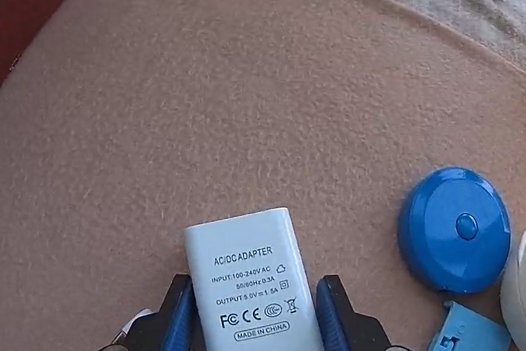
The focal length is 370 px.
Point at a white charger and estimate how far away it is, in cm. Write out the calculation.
Location: (251, 288)
Opposite edges: (196, 303), (307, 279)
Apparent span = sqrt((307 - 196)^2 + (303 - 279)^2) = 114 px
True span: about 3.4 cm
Depth = focal length * true span / apparent span = 370 * 3.4 / 114 = 11.0 cm
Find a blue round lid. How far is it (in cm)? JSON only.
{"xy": [455, 221], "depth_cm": 12.4}
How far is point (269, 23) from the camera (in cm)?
16.5
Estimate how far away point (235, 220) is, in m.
0.115
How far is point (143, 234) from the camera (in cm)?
13.2
